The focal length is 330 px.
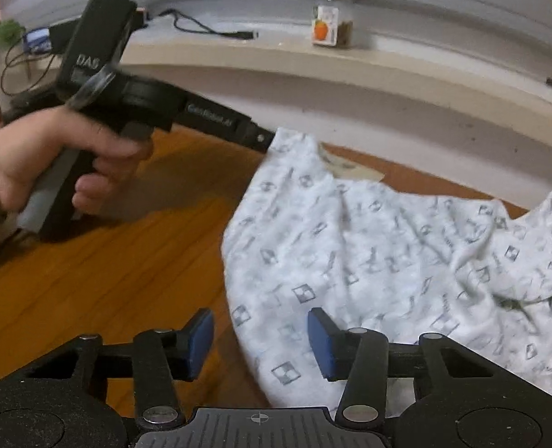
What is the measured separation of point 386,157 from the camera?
38.3 centimetres

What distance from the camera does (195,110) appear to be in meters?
0.222

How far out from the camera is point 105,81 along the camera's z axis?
0.626 feet

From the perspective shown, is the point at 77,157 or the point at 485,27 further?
the point at 485,27

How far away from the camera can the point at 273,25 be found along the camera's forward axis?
0.431 metres

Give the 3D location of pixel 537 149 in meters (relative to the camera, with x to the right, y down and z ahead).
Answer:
(0.278, -0.080, 0.287)

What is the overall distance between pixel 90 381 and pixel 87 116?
0.202m

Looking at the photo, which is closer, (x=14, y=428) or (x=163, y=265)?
(x=14, y=428)

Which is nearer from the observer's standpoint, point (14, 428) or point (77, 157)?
point (14, 428)

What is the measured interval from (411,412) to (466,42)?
1.427 feet

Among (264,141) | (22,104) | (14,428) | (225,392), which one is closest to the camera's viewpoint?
(14,428)

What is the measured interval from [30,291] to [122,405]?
135 mm

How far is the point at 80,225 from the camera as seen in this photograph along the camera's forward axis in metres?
0.272

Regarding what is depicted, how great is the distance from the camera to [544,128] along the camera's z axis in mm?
244

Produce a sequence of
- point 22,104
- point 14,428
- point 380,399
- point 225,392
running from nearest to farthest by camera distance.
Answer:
point 14,428 → point 380,399 → point 225,392 → point 22,104

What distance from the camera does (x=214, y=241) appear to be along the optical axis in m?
0.260

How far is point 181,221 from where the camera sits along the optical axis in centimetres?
27.8

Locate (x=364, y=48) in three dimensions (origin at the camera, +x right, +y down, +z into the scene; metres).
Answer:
(0.112, -0.219, 0.388)

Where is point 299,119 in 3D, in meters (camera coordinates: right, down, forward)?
(0.029, -0.127, 0.410)

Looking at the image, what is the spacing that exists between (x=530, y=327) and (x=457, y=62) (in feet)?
1.078

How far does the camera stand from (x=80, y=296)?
0.208 meters

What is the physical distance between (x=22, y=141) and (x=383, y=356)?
25.5 cm

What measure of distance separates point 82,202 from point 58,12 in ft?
2.219
